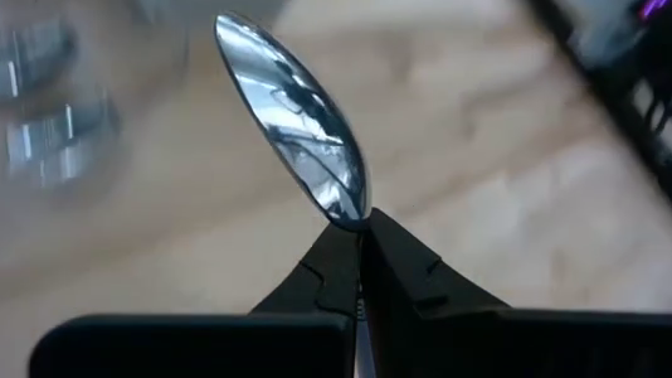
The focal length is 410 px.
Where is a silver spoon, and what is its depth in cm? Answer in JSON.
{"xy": [292, 131], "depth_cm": 9.9}
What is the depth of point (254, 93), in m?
0.099
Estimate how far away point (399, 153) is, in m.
0.340
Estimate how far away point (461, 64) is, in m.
0.439
